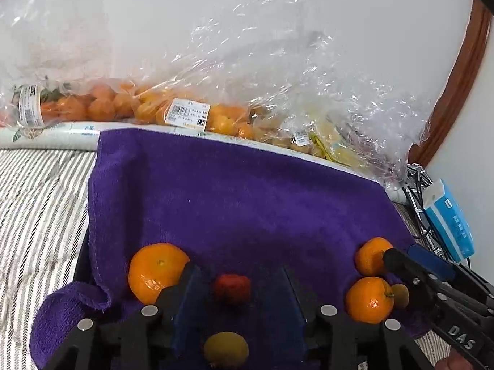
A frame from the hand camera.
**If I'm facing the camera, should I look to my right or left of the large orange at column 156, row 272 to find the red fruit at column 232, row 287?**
left

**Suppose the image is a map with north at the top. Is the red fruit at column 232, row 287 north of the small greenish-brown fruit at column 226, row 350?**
yes

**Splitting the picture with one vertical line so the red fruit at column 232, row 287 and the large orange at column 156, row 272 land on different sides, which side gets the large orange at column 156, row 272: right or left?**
left

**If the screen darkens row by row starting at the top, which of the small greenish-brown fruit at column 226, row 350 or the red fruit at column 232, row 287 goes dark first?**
the red fruit

